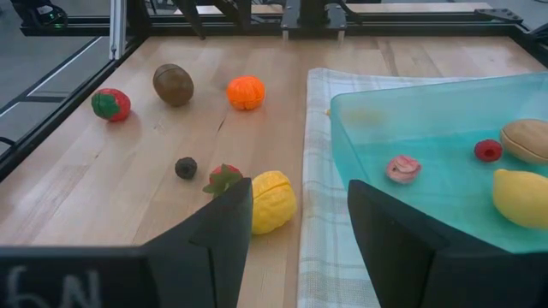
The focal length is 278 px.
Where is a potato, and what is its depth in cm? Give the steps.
Position in the image: (527, 141)
Opposite edges: (524, 119), (524, 160)
Span in the image = 160 - 119 = 41 px
Physical span ~ 4.3 cm
Depth = focal length * physical span / span in the image = 278 * 4.3 / 41 = 29.2 cm
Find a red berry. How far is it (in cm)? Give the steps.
Position in the image: (488, 150)
Opposite edges: (488, 139), (488, 162)
Span in the image = 162 - 139 = 23 px
Physical span ~ 2.4 cm
Depth = focal length * physical span / span in the image = 278 * 2.4 / 23 = 29.0 cm
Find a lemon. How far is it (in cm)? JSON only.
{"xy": [521, 197], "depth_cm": 22.4}
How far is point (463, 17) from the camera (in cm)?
53.0
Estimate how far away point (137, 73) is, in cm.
47.6
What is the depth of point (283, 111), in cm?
37.7
